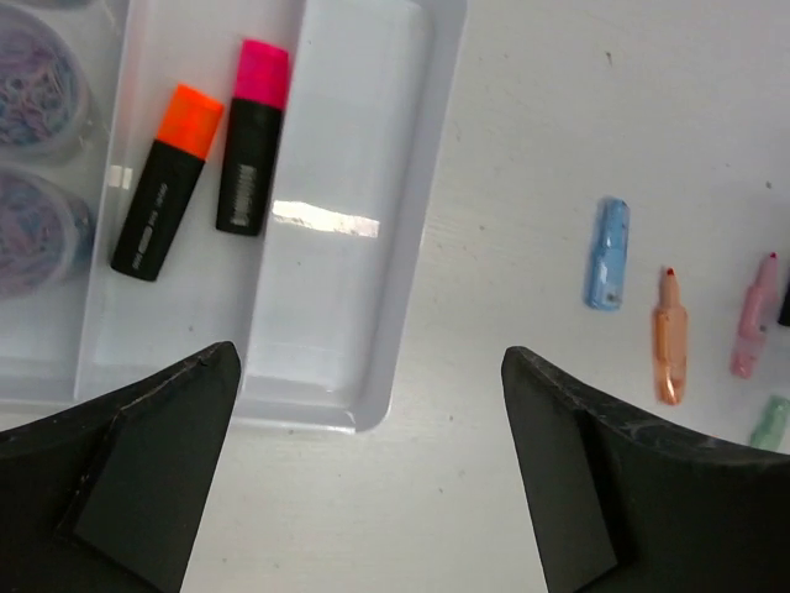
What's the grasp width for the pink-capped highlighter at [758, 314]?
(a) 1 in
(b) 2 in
(a)
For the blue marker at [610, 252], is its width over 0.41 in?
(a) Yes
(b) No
(a)
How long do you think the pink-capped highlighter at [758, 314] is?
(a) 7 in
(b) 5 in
(b)
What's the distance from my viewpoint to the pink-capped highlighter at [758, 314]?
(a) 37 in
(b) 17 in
(b)
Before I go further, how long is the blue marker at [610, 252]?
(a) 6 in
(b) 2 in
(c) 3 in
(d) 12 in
(c)
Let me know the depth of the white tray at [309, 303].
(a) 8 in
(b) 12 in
(b)
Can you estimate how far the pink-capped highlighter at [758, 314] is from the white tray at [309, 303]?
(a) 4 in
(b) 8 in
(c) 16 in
(c)
